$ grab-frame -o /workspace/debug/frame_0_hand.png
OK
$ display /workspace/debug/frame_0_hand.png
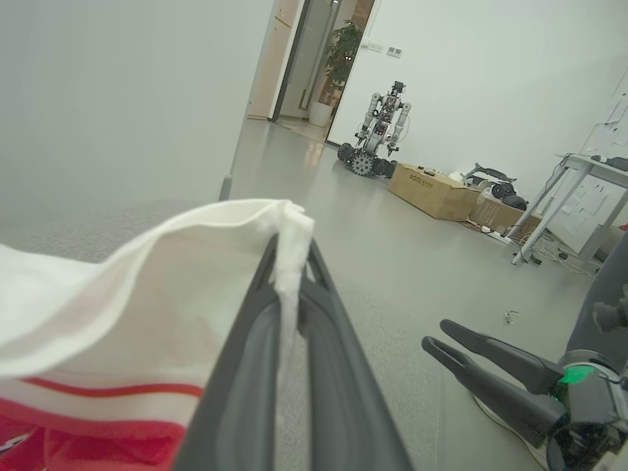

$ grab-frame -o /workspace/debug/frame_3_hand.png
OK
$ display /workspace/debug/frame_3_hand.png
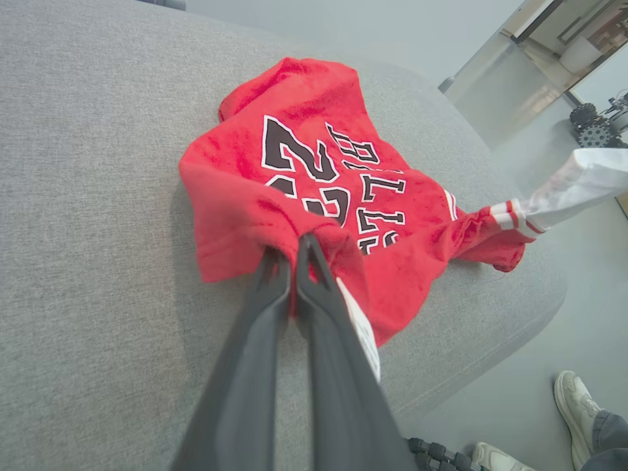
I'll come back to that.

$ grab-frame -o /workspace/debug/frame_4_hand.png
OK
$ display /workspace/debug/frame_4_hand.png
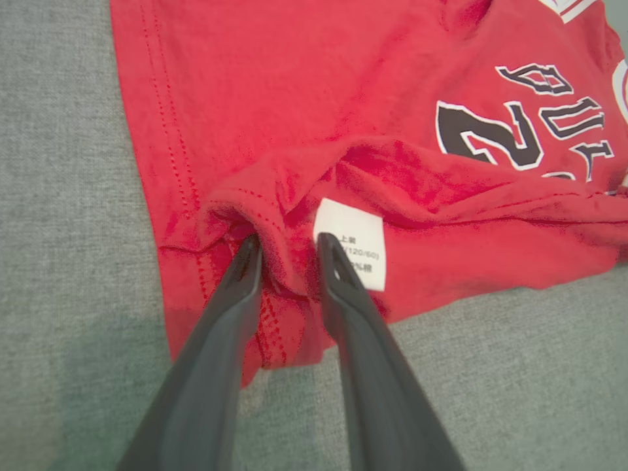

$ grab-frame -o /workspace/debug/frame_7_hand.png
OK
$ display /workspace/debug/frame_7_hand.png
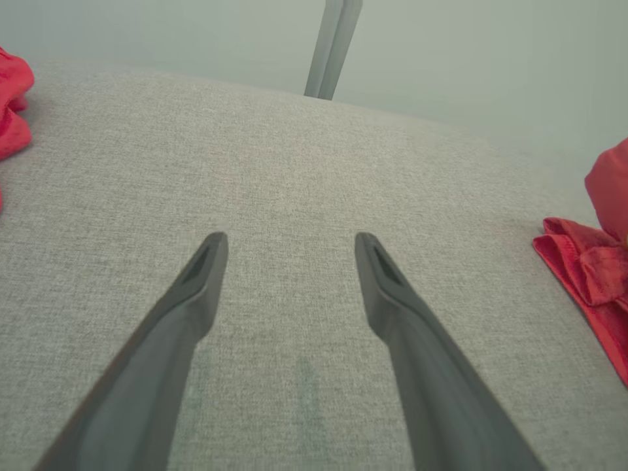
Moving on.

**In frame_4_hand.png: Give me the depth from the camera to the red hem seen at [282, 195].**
0.4 feet

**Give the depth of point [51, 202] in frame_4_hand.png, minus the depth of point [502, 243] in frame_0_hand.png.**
-7.7 feet

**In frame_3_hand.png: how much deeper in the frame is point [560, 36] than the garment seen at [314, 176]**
10.7 feet

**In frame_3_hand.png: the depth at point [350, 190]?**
0.9 feet

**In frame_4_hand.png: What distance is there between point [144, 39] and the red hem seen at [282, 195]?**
0.3 feet

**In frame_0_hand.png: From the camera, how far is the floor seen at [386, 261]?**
4.9 feet

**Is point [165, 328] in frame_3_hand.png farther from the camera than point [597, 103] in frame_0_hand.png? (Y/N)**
N

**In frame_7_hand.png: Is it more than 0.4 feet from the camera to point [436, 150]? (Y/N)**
Y

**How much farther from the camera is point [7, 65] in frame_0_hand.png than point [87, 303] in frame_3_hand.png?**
0.8 feet

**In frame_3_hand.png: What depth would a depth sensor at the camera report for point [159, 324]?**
0.6 feet

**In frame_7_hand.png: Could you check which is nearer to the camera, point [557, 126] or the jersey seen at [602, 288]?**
the jersey seen at [602, 288]

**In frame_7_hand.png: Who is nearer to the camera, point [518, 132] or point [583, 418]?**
point [583, 418]

